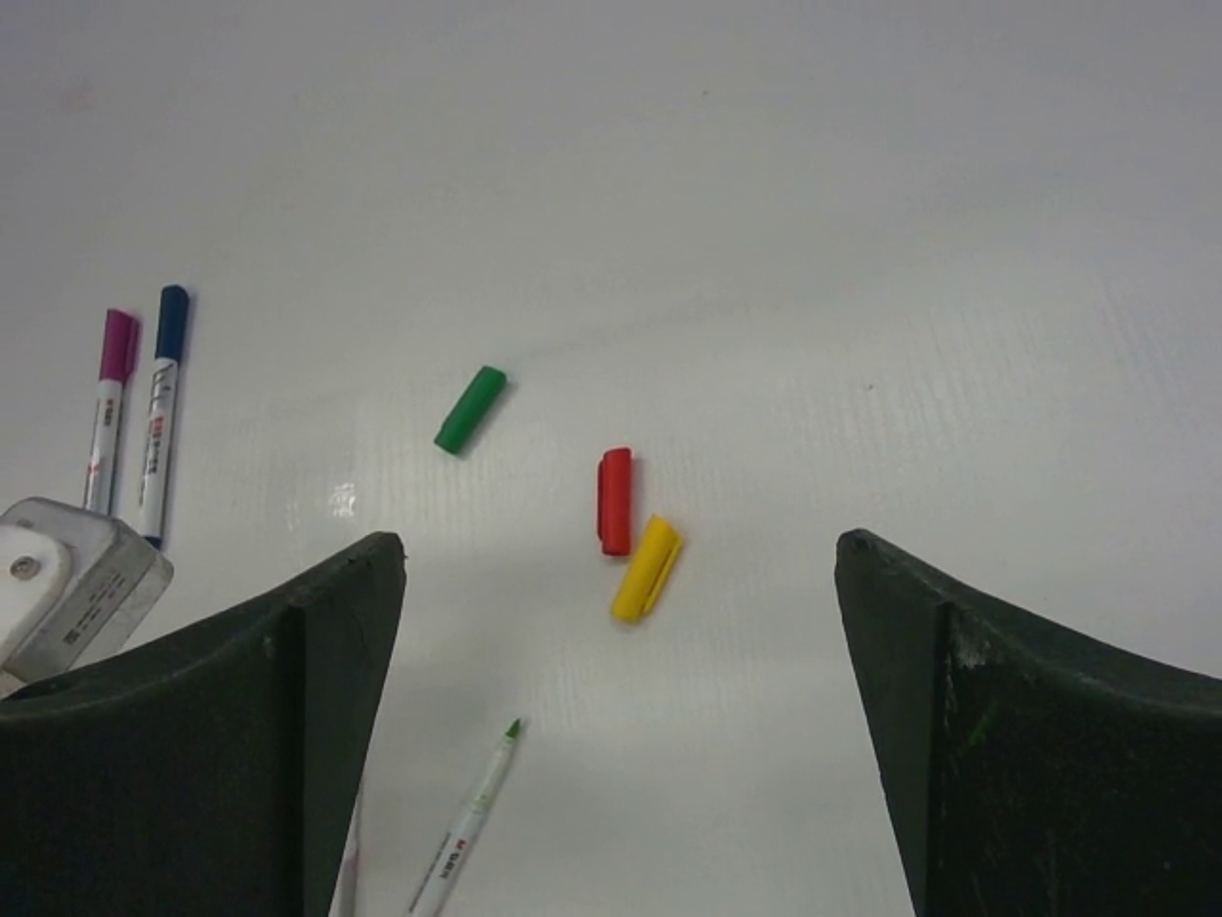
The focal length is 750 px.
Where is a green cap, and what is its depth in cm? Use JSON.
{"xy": [470, 409], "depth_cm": 32.3}
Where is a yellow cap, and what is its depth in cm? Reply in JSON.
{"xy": [646, 570], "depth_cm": 28.4}
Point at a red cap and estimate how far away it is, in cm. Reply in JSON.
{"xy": [613, 501], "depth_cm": 29.4}
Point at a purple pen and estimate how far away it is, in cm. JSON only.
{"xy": [109, 402], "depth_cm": 38.1}
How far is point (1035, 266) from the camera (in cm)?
28.5
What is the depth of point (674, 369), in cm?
31.2
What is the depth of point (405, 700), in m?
0.303
